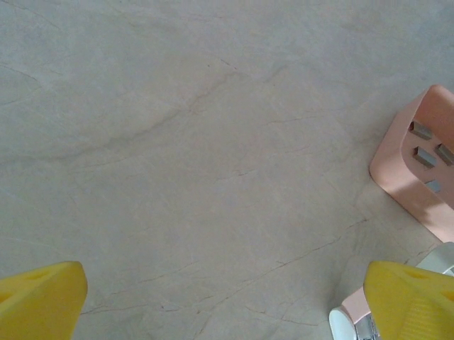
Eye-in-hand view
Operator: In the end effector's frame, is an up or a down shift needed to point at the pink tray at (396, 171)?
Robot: down
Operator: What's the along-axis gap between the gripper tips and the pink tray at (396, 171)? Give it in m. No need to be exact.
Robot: 0.16 m
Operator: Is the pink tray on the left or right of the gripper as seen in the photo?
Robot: right
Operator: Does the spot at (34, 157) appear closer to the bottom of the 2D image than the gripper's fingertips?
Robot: no
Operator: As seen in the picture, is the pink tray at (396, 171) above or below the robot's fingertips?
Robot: above
